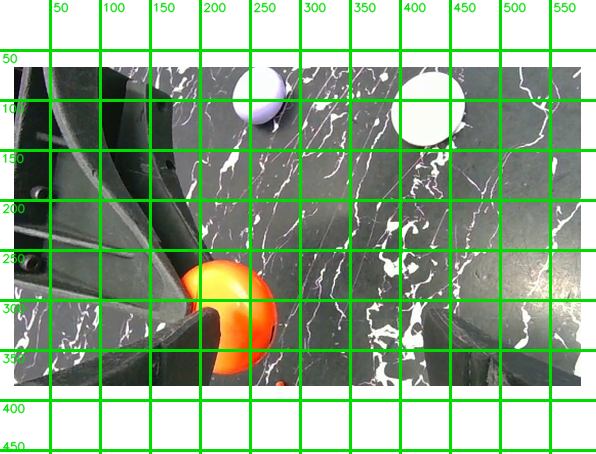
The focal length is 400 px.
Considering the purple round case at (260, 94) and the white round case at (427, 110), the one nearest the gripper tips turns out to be the white round case.
